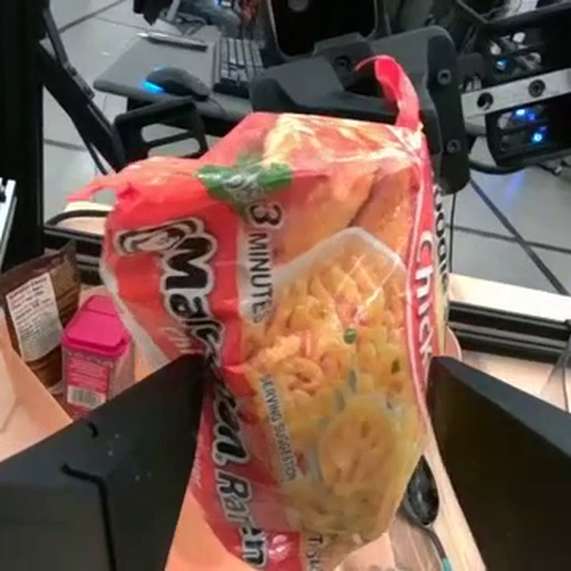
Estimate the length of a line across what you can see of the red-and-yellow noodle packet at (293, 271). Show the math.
Physical span ≈ 9.2 cm
Edges: (235, 129), (393, 513)
Span in the image = √((393 - 235)² + (513 - 129)²) = 415 px
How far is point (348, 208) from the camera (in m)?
0.097
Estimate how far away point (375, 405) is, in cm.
10.5
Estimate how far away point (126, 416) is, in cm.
7.5
